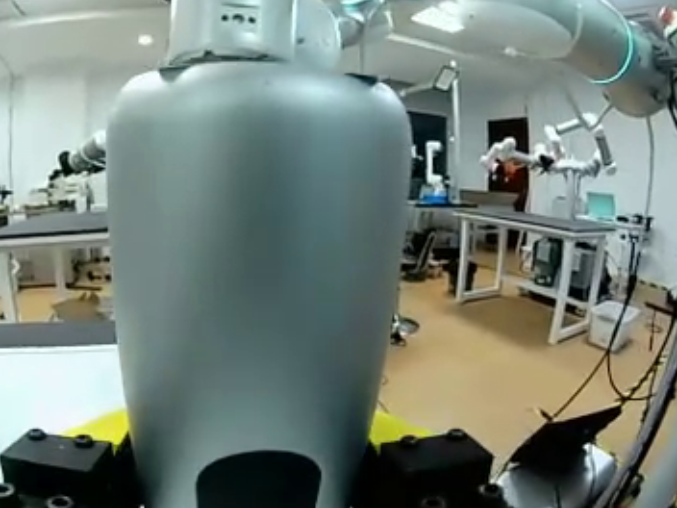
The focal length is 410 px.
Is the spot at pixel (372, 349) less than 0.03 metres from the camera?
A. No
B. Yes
A.

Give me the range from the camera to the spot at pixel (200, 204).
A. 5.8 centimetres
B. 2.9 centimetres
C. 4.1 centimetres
A.

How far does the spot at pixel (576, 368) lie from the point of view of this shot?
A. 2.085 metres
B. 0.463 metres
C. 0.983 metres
A.

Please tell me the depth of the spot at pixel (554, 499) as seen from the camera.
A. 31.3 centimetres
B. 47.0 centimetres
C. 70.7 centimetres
C.

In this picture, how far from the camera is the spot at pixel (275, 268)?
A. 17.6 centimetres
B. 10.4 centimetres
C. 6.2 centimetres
C.

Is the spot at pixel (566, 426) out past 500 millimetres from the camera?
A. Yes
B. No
A.

